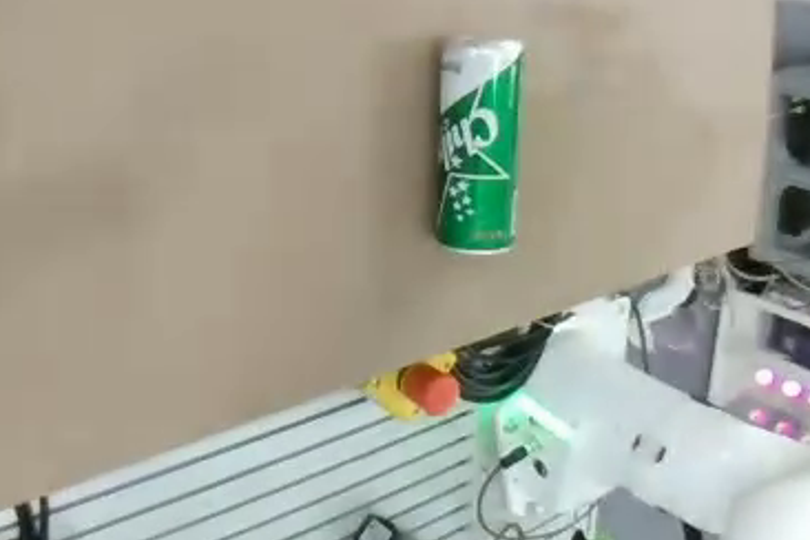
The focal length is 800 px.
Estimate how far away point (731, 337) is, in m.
2.694
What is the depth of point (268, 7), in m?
0.410
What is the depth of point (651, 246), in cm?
66.5
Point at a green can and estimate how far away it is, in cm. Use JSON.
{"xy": [479, 87], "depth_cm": 45.5}
